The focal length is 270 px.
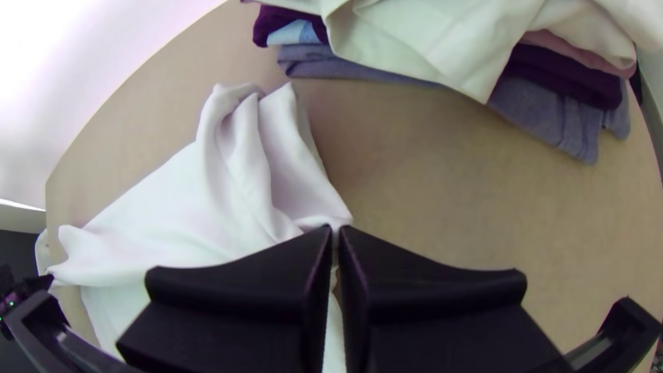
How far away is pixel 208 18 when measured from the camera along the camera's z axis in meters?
0.270

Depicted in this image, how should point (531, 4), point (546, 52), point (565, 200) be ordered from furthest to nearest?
point (565, 200)
point (546, 52)
point (531, 4)

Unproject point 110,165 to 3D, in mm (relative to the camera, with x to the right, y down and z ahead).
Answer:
(-336, -21, 303)

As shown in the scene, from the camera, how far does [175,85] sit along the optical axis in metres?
0.270

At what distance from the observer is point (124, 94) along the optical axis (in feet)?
1.024

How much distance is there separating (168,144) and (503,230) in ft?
1.097

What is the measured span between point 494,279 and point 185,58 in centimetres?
36.1

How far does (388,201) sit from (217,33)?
0.270m

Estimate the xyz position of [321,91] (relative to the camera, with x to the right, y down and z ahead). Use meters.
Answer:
(-0.008, -0.079, 0.213)

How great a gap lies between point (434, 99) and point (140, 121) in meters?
0.353

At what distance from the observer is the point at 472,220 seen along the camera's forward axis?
0.173m

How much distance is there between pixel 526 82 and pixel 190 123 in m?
0.310

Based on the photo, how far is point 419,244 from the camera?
182 mm

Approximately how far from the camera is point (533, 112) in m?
0.142

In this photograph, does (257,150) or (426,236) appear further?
(426,236)

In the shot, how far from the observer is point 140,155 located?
27.7cm

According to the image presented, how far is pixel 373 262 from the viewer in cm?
6.2

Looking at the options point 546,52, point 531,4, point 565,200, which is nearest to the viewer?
point 531,4

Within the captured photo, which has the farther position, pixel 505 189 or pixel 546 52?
pixel 505 189

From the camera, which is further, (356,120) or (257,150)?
(356,120)

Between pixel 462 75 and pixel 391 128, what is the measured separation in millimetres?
81

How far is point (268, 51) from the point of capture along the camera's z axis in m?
0.233

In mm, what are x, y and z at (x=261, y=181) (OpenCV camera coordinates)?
(-39, -3, 148)
